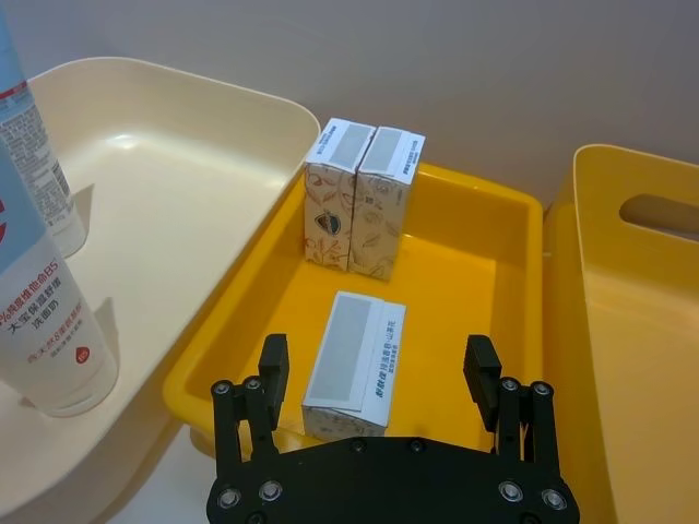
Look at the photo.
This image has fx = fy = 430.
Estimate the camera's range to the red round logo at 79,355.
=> 23.0 cm
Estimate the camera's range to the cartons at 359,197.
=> 29.0 cm
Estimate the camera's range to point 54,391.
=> 23.0 cm
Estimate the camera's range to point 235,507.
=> 10.5 cm
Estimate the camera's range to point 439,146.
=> 36.3 cm
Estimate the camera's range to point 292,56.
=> 35.0 cm
